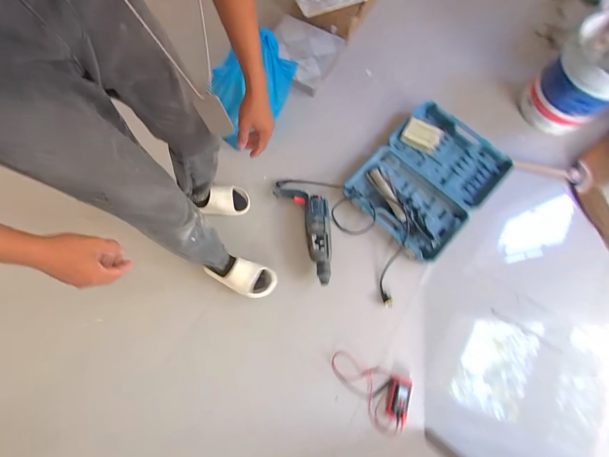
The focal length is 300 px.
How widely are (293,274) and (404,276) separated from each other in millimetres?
402

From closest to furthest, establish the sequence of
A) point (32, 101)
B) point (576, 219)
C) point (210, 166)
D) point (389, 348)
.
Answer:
point (32, 101), point (210, 166), point (389, 348), point (576, 219)

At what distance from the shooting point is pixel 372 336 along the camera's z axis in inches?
39.78

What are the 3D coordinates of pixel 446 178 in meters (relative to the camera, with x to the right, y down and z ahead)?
(0.577, -0.203, 1.221)

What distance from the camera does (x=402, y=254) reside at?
3.606 feet

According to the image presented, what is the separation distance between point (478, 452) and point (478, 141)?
1.338m

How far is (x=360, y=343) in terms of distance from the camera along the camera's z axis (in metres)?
1.007

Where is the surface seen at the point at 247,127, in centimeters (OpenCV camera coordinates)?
(-11.2, -19.9, 59.3)

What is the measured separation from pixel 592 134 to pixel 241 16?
1.535 metres

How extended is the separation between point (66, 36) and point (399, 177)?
1.080m

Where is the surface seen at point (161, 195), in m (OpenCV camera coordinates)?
(-0.268, -0.062, 0.562)

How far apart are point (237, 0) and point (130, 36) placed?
186 mm

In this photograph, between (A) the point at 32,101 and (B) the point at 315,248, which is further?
(B) the point at 315,248

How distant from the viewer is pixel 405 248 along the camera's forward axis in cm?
110.4

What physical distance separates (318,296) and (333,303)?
2.51 inches

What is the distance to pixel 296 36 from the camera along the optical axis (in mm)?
1366

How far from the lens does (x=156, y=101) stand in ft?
1.899

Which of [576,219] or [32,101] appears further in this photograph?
[576,219]

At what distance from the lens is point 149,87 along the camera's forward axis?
1.801ft

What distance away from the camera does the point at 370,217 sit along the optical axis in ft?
3.695

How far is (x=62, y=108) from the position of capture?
1.375ft

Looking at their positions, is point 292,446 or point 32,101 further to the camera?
point 292,446

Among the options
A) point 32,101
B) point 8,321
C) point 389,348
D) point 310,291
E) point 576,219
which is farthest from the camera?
point 8,321
